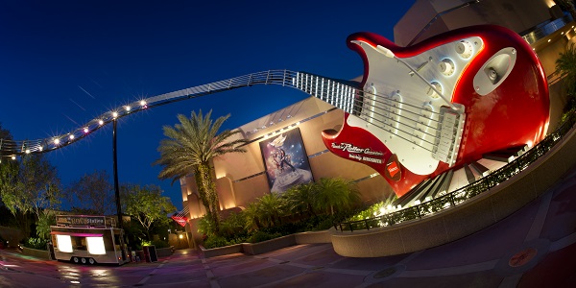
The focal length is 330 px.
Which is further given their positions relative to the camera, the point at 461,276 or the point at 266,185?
the point at 266,185

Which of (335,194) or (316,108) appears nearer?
(335,194)

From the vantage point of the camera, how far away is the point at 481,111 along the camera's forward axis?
490 inches

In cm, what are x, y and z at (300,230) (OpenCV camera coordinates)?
(83, 603, 2325)

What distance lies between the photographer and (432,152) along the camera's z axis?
1377 cm

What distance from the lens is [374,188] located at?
1054 inches

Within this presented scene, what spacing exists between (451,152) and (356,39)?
608cm

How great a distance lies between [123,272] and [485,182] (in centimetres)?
1737

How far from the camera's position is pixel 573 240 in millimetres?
5785

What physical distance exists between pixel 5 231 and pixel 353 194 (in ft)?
114

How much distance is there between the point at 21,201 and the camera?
2961 cm

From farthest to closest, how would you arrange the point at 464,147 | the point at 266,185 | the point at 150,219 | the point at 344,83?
the point at 150,219
the point at 266,185
the point at 344,83
the point at 464,147

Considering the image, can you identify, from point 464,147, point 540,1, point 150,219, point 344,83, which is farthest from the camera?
point 150,219

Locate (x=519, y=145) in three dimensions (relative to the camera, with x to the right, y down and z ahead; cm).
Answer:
(847, 5, 1223)

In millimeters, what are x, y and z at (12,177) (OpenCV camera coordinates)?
(-24025, 2883, 29141)

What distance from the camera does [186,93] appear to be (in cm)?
1764

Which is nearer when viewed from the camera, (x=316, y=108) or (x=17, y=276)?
(x=17, y=276)

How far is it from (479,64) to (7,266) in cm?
2294

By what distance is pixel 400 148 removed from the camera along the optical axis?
50.1 ft

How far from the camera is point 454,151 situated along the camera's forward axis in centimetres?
1316

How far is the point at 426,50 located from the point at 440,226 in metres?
6.74

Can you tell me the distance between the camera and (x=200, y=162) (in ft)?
91.7

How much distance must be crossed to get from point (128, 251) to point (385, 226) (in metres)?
19.6
